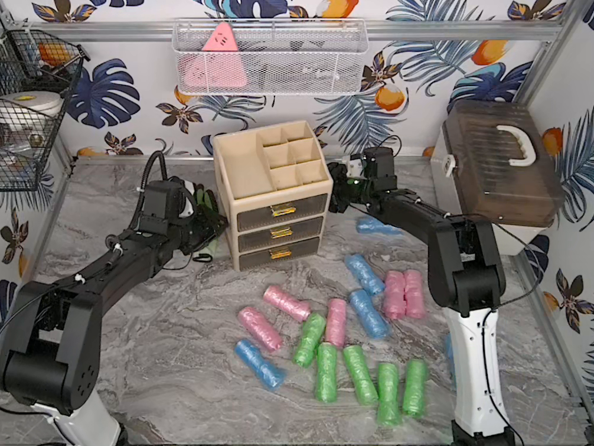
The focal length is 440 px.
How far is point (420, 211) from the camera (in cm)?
75.7
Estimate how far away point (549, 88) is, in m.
1.027
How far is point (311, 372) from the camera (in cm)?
87.2
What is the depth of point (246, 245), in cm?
92.0
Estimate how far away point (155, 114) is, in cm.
117.9
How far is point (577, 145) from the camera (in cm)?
92.2
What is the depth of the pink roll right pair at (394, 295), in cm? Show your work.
True size ~ 11.1 cm
Edge pixels: (394, 270), (394, 320)
Size in pixels = 320 - 270 = 50 px
Distance = focal length * true size / size in pixels = 440 * 11.1 / 50 = 97.7 cm
